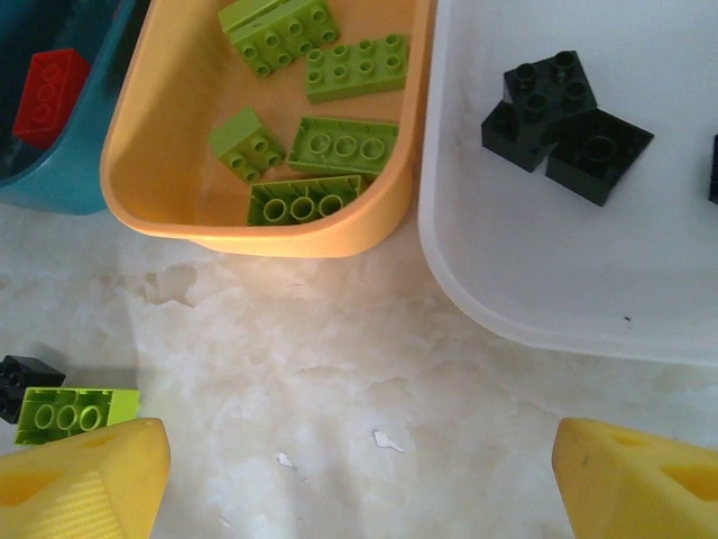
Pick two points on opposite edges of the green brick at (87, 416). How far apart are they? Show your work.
True size ≈ 6.7 cm
Edge pixels: (19, 416), (136, 416)
Size in pixels = 136 − 19 = 117 px
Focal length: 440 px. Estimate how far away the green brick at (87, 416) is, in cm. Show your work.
Depth = focal length × true size ÷ size in pixels = 440 × 6.7 ÷ 117 = 25.2 cm
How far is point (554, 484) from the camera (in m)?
0.186
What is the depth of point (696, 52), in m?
0.219
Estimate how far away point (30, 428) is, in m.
0.246
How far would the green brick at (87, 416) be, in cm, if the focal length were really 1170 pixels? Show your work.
Depth = focal length × true size ÷ size in pixels = 1170 × 6.7 ÷ 117 = 67.0 cm
